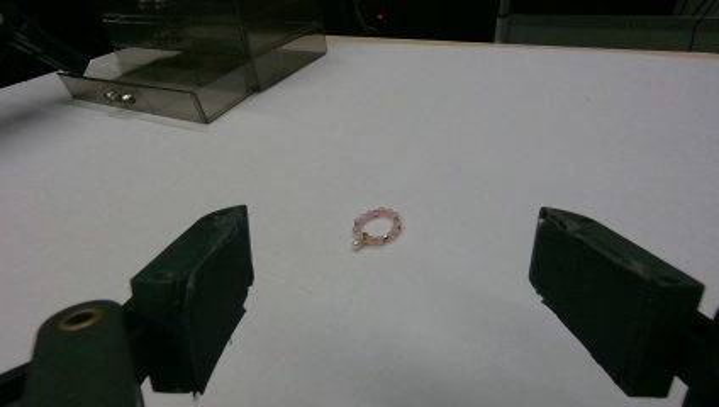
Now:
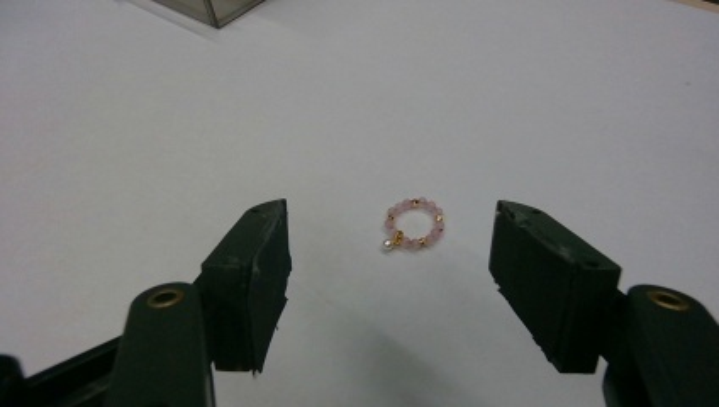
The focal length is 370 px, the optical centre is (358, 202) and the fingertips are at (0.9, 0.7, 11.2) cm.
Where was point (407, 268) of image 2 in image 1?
[375, 261]
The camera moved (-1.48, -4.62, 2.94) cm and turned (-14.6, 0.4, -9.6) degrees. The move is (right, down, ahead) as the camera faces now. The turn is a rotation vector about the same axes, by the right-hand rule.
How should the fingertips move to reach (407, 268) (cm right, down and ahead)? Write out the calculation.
In image 1: (375, 261)
Lens distortion: small
Corrected for the turn = (375, 261) rotated by (14.6, -0.4, 9.6) degrees = (370, 168)
Shift in y = 168 - 268 = -100 px
Pixels from centre = 168 - 202 = -34 px
Depth = (focal length * move down - pixels from centre * move ahead) / shift = (370 * (-4.62) - (-34) * 2.94) / (-100) = (-1709.4 - (-99.96)) / (-100) = -1609.44 / (-100) = 16.1 cm
Right of the camera = (x - centre x) * depth / focal length = (407 - 358) * 16.1 / 370 = 2.1 cm
Down from the camera = (y - centre y) * depth / focal length = (268 - 202) * 16.1 / 370 = 2.9 cm
Offset = (right, down, depth) - fingertips = (2.1, 2.9, 16.1) - (0.9, 0.7, 11.2) = (1.2, 2.2, 4.9) cm
Between the fingers? no
